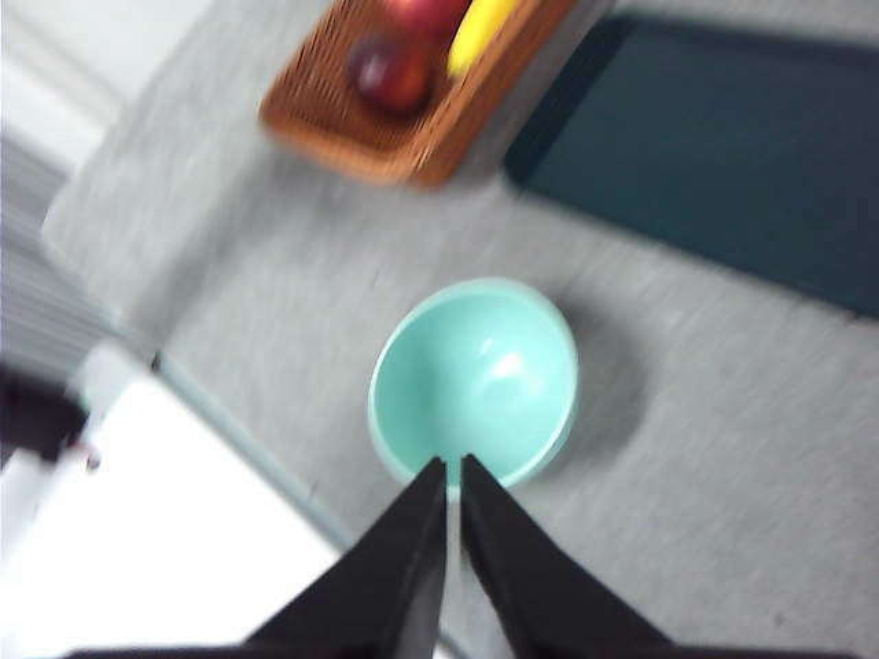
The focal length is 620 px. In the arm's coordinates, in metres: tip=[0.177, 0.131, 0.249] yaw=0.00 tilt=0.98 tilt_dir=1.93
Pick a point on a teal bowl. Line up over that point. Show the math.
Teal bowl: at (474, 380)
Where the gripper would land: (666, 602)
Offset right in the picture ≈ -0.092 m
Offset up in the picture ≈ 0.129 m
Picture right, in the arm's axes = (cos(yaw), sin(yaw)) = (cos(0.00), sin(0.00)) = (1.000, 0.000)
Picture up, in the arm's axes = (-sin(yaw), cos(yaw)) = (0.000, 1.000)
Move = offset right × picture right + offset up × picture up = -0.092 × (1.000, 0.000) + 0.129 × (0.000, 1.000) = (-0.092, 0.129) m
Goal = tip + move = (0.177, 0.131) + (-0.092, 0.129) = (0.085, 0.260) m
Distance to move = √((-0.092)² + 0.129²) = 0.158 m
Lined up already (within 0.02 m)? 0.158 ≥ 0.02, so no
